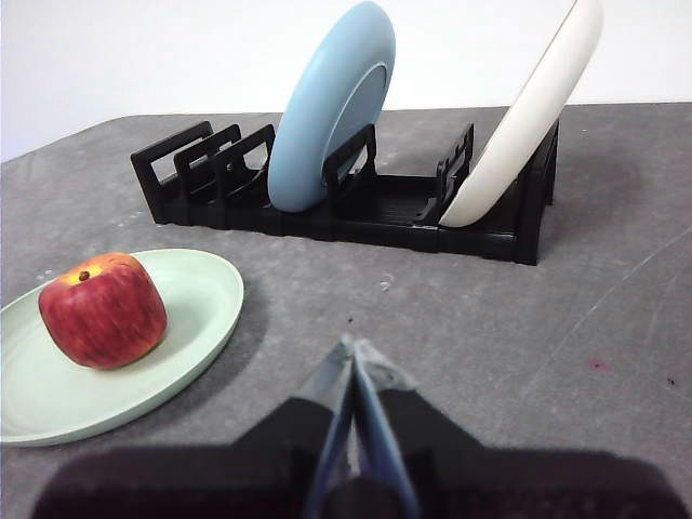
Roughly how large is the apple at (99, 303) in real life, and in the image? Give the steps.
True size ≈ 7.6 cm
Opposite edges: (78, 265), (131, 362)
Size in pixels = √((131 - 78)² + (362 - 265)²) = 111 px
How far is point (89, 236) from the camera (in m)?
0.53
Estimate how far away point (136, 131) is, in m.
0.90
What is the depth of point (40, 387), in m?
0.33
